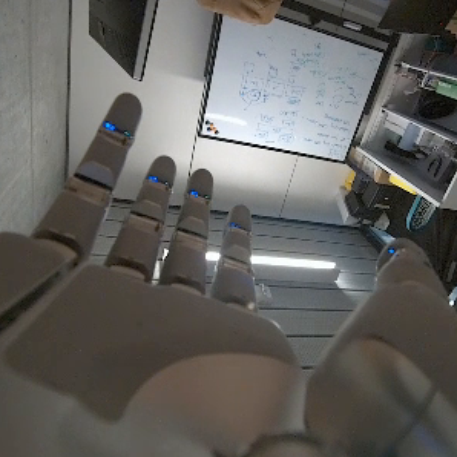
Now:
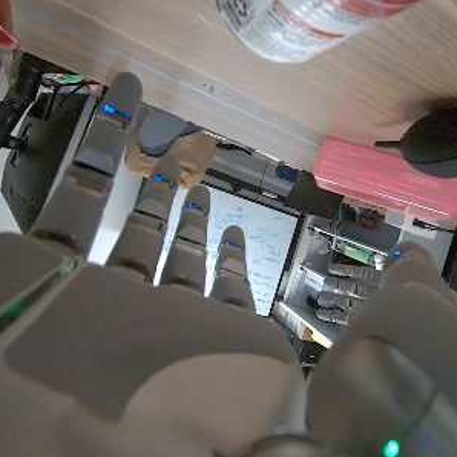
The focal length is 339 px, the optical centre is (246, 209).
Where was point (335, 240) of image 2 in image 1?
[426, 76]
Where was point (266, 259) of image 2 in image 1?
[344, 102]
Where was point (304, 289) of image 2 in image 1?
[383, 133]
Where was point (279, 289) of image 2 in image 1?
[357, 133]
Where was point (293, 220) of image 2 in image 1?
[378, 55]
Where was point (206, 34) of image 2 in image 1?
out of view
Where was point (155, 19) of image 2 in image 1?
out of view
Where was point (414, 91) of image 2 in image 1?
out of view
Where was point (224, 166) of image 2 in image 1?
out of view
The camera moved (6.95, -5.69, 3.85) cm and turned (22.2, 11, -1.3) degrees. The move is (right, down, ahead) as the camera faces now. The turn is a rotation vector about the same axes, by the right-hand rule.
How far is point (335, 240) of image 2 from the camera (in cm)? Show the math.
Match in image 1: (426, 76)
Lens distortion: small, but non-square pixels can throw off triangulation
Depth by eye: about 257.0 cm
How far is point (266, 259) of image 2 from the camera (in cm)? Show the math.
Match in image 1: (344, 102)
Lens distortion: small, but non-square pixels can throw off triangulation
Depth by eye: about 258.7 cm
